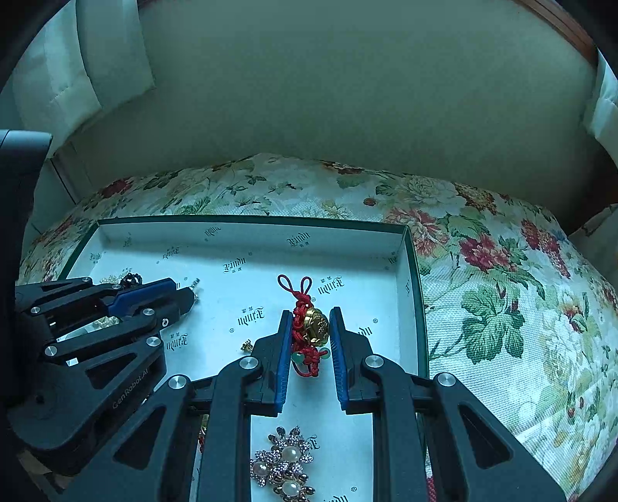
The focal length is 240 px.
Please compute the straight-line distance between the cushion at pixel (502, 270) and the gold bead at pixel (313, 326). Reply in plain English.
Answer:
It's about 19.9 centimeters.
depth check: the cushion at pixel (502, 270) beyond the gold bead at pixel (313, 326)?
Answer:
yes
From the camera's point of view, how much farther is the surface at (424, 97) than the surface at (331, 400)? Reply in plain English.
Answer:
By about 13.8 centimeters.
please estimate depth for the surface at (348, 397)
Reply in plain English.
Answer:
The surface at (348, 397) sits about 6.4 centimeters away.
